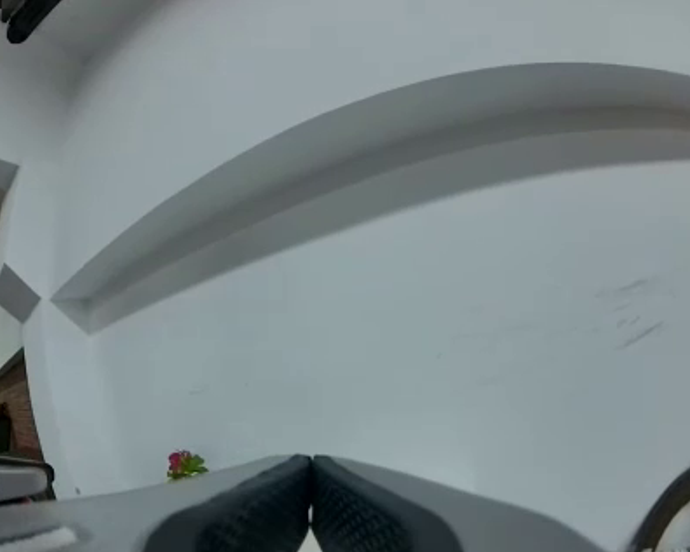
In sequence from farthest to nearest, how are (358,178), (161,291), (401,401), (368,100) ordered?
(161,291) > (358,178) > (401,401) > (368,100)

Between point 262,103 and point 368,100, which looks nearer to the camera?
point 368,100

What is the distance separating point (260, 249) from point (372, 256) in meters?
0.270

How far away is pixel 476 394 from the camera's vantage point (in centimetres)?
46.2

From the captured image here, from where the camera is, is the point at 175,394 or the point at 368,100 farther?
the point at 175,394

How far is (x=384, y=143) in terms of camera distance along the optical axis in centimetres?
58.2

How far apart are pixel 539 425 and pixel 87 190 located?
4.688 feet

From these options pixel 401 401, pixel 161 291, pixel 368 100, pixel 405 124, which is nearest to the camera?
pixel 368 100

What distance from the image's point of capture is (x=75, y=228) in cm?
64.4

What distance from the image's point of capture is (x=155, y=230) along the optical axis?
0.610 m

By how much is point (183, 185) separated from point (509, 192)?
690mm

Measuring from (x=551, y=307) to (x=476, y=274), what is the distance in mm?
168

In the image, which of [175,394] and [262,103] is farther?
[175,394]

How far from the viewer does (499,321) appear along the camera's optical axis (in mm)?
481

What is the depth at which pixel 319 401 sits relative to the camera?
525mm

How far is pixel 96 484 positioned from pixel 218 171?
1.186m

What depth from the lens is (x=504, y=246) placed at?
50.4 cm

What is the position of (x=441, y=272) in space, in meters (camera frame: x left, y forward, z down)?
(-0.193, 0.522, -0.010)

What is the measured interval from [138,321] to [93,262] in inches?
9.48

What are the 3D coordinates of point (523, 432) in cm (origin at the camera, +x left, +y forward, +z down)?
(-37.3, 42.5, 29.6)

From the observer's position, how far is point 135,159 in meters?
0.595

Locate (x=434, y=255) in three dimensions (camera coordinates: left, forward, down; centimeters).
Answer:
(-18.1, 53.1, -4.5)

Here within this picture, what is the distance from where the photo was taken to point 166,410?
61.6 cm
